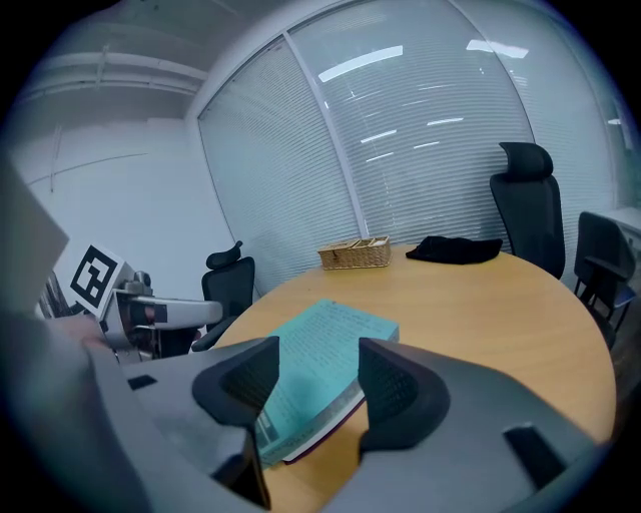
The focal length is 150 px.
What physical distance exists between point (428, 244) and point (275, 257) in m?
0.934

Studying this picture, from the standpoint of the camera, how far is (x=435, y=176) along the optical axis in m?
0.540

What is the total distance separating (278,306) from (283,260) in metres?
0.591

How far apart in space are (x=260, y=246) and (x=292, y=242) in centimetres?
29.8

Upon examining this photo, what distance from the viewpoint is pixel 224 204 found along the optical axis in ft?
3.548

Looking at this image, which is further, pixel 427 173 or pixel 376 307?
pixel 427 173

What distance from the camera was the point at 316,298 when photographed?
0.475 m

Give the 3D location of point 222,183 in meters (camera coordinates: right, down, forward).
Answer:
(-0.783, -0.599, 1.010)

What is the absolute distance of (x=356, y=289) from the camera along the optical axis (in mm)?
455

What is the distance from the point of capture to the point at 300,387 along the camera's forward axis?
0.140 meters

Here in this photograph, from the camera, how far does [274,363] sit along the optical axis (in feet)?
0.313

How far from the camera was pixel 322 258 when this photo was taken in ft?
2.217

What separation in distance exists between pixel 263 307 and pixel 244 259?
0.503 meters

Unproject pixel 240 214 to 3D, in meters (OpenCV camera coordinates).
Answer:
(-0.612, -0.336, 1.052)

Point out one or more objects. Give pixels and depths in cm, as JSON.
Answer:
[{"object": "teal book", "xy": [324, 354], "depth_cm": 17.7}]

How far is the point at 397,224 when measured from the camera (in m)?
0.695

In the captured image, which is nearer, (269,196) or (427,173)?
(427,173)

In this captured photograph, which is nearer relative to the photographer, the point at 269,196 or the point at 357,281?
the point at 357,281
